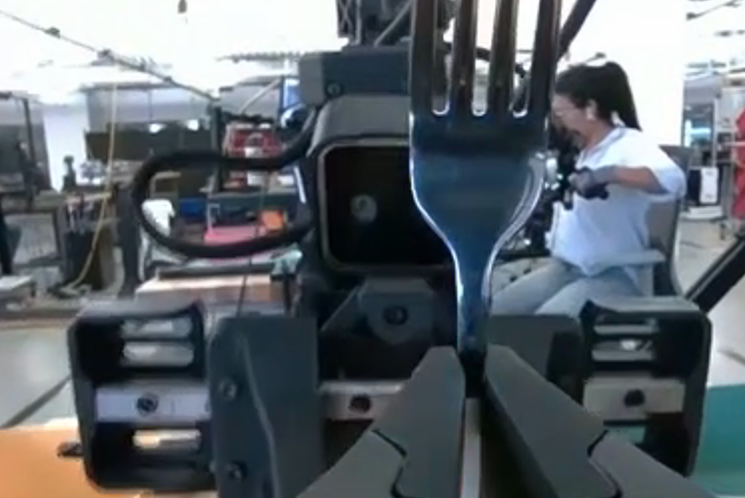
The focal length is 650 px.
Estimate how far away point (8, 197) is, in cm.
510.2
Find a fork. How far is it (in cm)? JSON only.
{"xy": [476, 149], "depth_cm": 10.9}
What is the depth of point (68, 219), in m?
5.289
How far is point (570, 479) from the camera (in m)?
0.064
